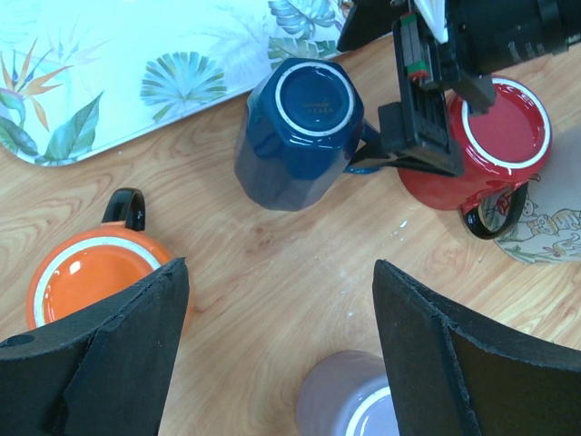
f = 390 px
(1) To drag a cursor across this photo from the blue mug at pixel x=303, y=129 to the red mug at pixel x=504, y=136, which way would you move the mouse, left or right?
Solution: right
(2) If a tool must reach the red mug at pixel x=504, y=136 from the side not facing the blue mug at pixel x=303, y=129, is that right or left, from the camera's view?
Solution: right
